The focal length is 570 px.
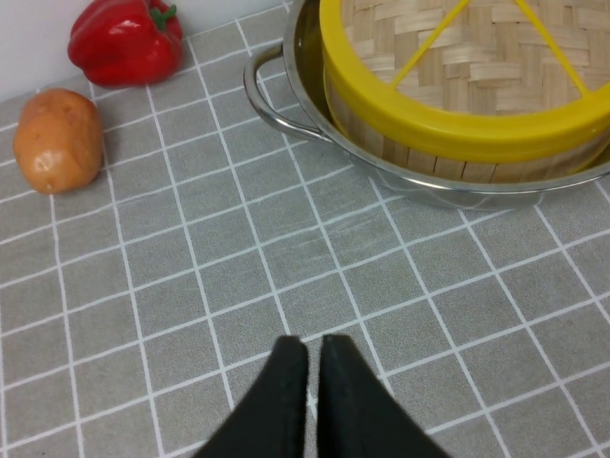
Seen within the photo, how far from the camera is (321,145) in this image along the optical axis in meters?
0.446

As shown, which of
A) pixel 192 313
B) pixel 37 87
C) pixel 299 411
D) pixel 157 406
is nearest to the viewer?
pixel 299 411

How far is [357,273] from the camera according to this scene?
390 mm

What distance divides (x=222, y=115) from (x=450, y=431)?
29.6 centimetres

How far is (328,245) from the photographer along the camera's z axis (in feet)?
1.324

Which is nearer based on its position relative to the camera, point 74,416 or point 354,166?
point 74,416

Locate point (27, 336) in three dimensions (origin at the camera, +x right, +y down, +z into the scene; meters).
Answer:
(-0.189, 0.074, 0.391)

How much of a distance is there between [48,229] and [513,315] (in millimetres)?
337

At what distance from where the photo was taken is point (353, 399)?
88 millimetres

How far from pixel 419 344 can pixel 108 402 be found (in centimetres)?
20.0

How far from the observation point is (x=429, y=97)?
0.348 m

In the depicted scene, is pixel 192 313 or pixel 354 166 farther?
pixel 354 166

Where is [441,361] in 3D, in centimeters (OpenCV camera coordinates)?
(8.4, 8.2, 35.4)

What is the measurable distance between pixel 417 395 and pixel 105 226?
0.255m

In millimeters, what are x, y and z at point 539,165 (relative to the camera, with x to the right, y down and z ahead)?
(145, -39, 358)

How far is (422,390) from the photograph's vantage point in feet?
1.137

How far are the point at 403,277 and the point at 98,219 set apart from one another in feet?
0.758

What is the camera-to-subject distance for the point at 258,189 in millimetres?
433

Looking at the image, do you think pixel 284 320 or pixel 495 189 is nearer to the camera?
pixel 495 189

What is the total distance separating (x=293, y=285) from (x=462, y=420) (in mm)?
135

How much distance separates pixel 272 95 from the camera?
47.9cm

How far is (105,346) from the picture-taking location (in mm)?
381

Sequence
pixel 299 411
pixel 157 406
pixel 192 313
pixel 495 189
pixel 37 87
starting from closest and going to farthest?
pixel 299 411
pixel 495 189
pixel 157 406
pixel 192 313
pixel 37 87
